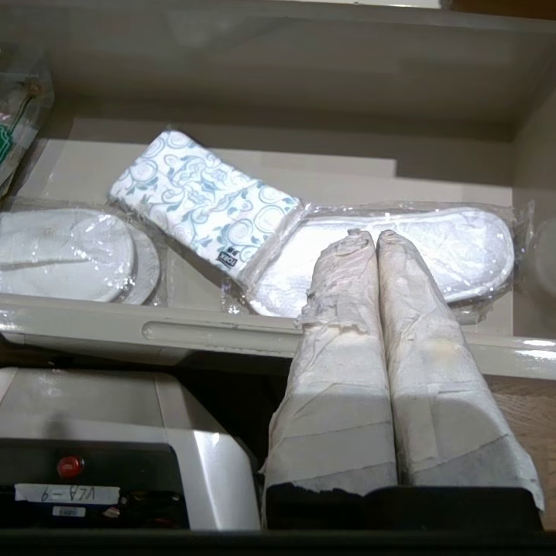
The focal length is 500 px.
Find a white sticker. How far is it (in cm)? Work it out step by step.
Position in the image: (30, 492)
Endpoints: (15, 491), (118, 496)
Size in pixels = √((118 - 15)² + (496 - 491)²) = 103 px
True size ≈ 12.6 cm
Depth = focal length · true size / size in pixels = 500 · 12.6 / 103 = 61.2 cm
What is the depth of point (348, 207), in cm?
53.9
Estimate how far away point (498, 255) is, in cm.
48.7
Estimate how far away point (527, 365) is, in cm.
31.8
